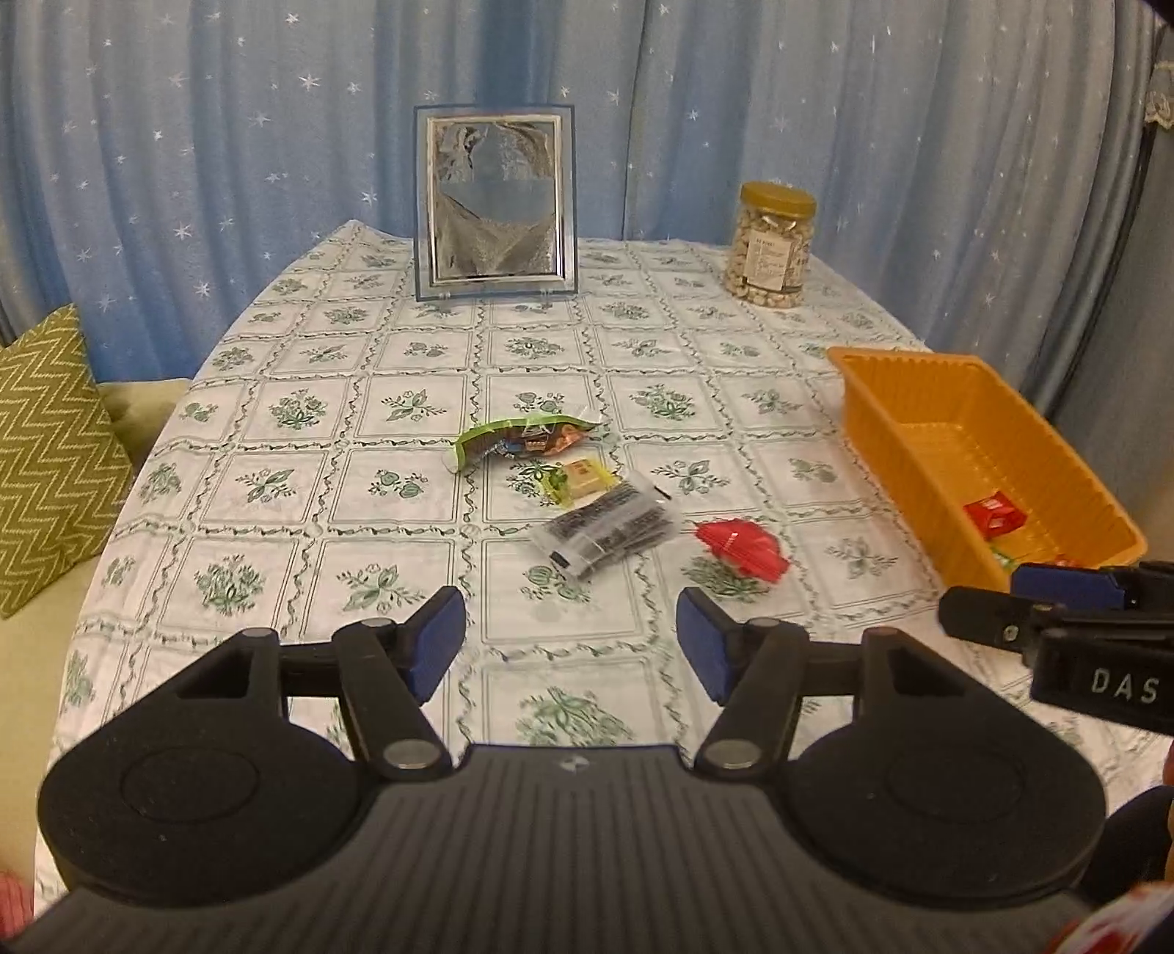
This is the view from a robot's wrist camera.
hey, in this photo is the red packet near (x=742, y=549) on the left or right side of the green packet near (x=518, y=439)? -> right
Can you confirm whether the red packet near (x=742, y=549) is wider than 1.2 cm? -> yes
